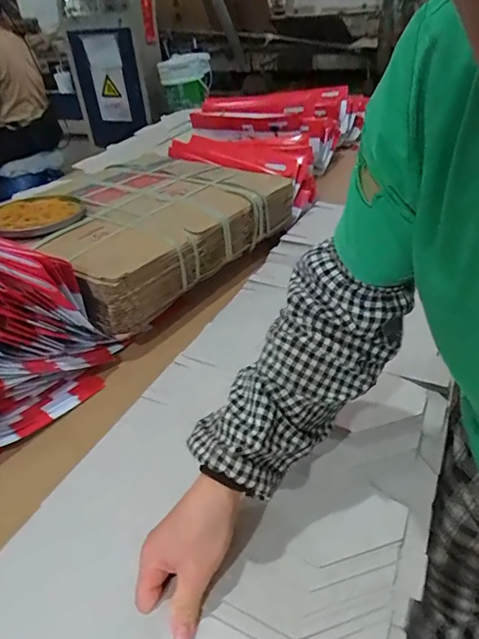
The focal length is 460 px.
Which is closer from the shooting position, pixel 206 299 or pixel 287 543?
pixel 287 543

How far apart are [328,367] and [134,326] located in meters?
0.382

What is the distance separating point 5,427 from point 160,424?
192 mm

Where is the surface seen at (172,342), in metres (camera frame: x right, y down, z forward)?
(-0.109, 0.037, 0.748)

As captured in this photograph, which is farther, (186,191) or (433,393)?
(186,191)

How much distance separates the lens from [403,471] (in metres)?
0.478

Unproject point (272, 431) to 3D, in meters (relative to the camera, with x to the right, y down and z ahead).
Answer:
(0.027, 0.093, 0.383)

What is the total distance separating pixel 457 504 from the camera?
24.88 inches

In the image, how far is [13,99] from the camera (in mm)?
2113

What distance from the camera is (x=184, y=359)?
2.250 feet

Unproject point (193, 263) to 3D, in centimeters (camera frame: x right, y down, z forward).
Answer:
(-7.7, -9.4, 76.6)

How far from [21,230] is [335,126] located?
0.949m

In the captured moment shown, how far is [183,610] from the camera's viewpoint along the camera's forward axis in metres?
0.369

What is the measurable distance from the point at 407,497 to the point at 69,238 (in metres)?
0.607

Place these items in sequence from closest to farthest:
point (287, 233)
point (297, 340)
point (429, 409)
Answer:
point (297, 340) < point (429, 409) < point (287, 233)

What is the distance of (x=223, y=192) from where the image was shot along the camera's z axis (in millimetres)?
894

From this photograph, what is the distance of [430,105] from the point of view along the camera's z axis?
25.0cm

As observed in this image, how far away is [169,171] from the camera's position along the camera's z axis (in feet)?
3.338

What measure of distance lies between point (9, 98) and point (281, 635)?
2.359 meters

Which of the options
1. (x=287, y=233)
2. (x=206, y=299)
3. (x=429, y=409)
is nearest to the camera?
(x=429, y=409)

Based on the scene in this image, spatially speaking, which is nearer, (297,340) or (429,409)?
(297,340)

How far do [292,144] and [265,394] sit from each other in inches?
36.51

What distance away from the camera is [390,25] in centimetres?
239.4
